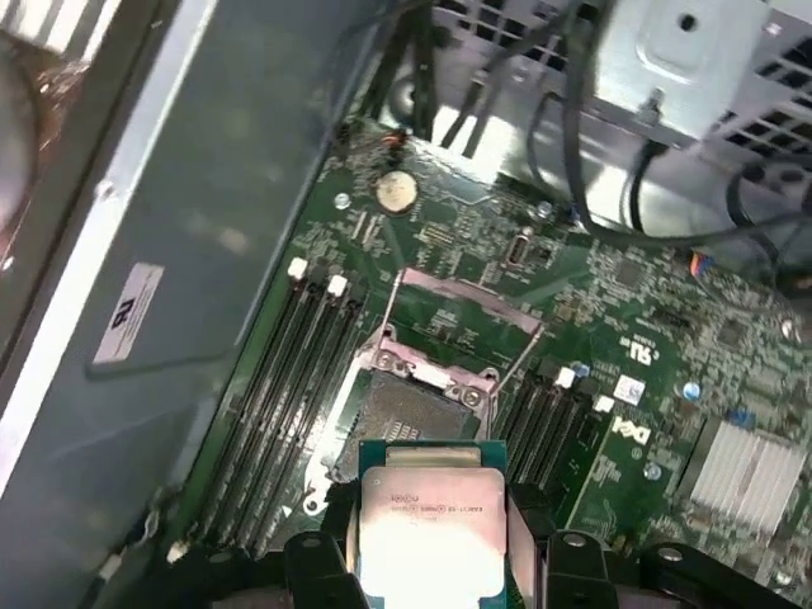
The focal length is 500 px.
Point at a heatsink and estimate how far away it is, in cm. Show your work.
Pixel: (751, 473)
Edges: (730, 518), (765, 436)
Size in the image = sqrt((765 - 730)^2 + (518 - 436)^2) = 89 px
Physical size: about 4.3 cm
Depth = focal length * physical size / size in the image = 500 * 4.3 / 89 = 24.2 cm
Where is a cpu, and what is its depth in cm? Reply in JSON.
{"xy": [432, 519], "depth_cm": 14.4}
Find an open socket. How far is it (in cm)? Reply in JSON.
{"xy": [409, 404], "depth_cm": 24.8}
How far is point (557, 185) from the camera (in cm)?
26.3
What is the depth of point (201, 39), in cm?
10.7
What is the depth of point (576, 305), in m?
0.250
